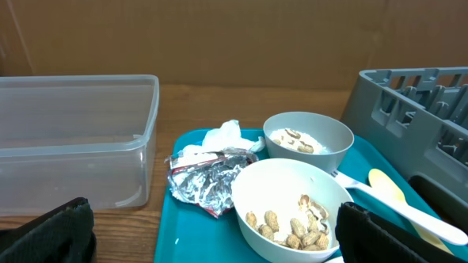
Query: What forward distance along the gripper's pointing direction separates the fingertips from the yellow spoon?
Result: 18.8 cm
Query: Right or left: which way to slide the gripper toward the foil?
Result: left
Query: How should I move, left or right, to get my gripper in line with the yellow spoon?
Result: right
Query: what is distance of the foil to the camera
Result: 30.8 cm
